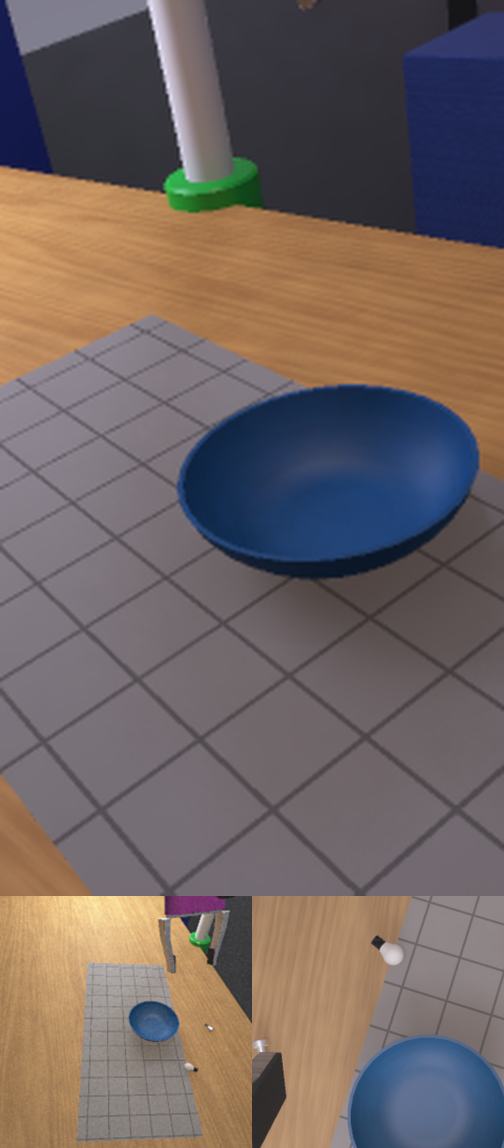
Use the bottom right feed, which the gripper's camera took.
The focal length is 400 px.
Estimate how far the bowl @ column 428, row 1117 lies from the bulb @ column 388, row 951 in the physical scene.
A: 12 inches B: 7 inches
B
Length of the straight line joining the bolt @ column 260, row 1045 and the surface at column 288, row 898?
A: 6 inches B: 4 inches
A
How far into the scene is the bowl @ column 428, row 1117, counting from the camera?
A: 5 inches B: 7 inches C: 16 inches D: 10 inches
C
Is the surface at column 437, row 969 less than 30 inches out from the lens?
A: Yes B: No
A
